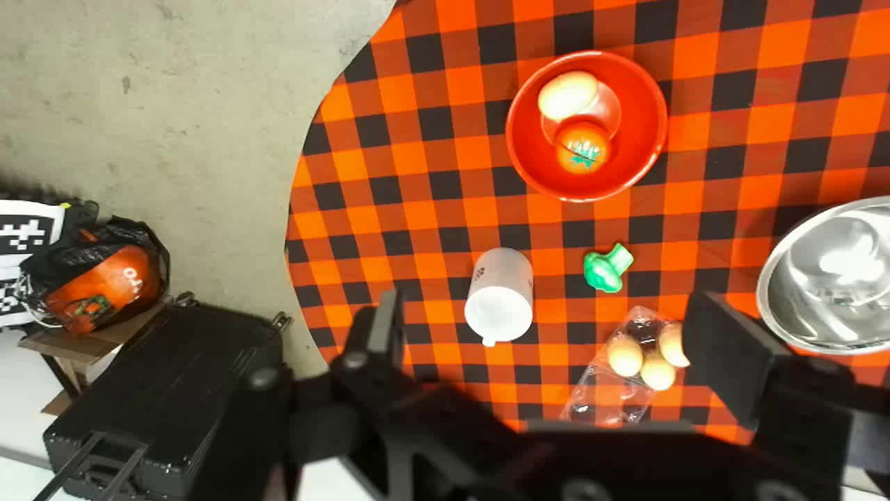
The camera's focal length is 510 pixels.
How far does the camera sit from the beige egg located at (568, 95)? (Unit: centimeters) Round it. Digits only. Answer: 54
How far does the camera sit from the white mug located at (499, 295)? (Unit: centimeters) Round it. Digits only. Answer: 62
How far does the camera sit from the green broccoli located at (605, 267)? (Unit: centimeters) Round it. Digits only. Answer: 65
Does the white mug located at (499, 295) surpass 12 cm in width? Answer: nope
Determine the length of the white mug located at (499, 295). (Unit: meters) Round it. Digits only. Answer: 0.13
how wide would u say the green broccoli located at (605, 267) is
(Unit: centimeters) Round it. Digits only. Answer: 5
